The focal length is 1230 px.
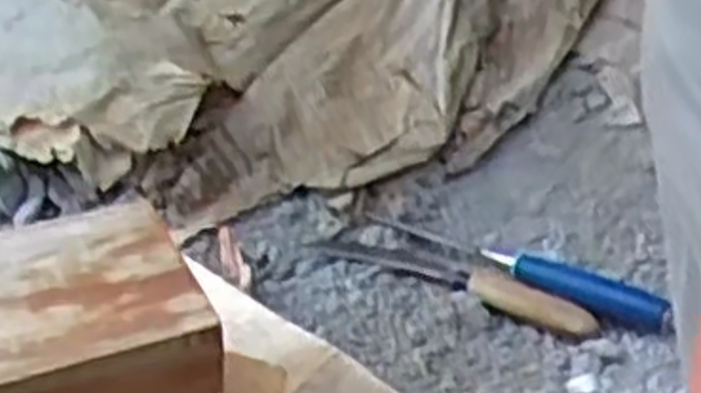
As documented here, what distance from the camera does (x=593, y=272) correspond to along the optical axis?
2.767ft

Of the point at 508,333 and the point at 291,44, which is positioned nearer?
the point at 508,333

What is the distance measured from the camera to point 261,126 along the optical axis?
913mm

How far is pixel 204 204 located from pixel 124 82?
0.348 ft

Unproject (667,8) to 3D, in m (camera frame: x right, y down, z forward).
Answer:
(0.106, -0.062, 0.412)

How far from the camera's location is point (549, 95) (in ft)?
2.995

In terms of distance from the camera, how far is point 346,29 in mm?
952

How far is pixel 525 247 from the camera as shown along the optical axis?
2.851 feet

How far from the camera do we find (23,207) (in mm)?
954

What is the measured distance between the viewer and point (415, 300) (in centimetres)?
82.5

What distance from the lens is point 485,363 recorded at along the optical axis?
79.7 centimetres

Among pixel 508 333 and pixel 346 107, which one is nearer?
pixel 508 333

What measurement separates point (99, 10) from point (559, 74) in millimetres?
349

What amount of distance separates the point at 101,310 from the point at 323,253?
0.270m

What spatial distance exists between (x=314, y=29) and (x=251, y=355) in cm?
30.6

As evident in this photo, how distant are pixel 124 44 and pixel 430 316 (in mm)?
303

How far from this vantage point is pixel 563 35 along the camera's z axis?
36.28 inches

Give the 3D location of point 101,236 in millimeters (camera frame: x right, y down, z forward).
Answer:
(-135, 22, 663)

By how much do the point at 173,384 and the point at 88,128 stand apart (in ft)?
1.068

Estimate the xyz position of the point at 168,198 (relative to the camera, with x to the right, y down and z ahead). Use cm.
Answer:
(-13.4, 0.1, 90.1)
